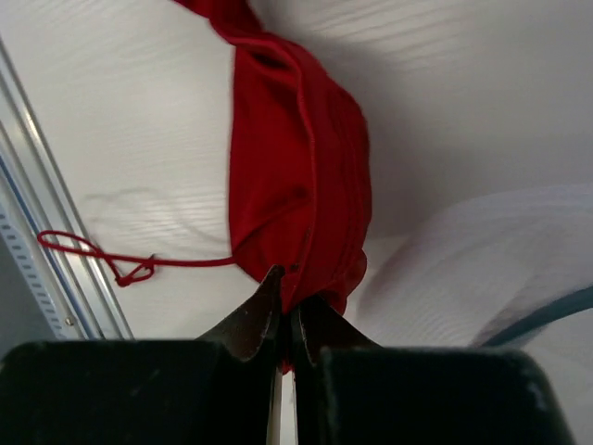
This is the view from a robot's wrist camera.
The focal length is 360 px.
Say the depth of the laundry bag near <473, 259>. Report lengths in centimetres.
17.6cm

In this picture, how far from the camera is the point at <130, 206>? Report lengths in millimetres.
267mm

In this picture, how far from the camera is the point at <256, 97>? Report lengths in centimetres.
18.0cm

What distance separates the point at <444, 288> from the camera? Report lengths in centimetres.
18.8cm

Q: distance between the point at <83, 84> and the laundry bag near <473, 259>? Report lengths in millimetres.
261mm

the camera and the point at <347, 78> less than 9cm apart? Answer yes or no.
No

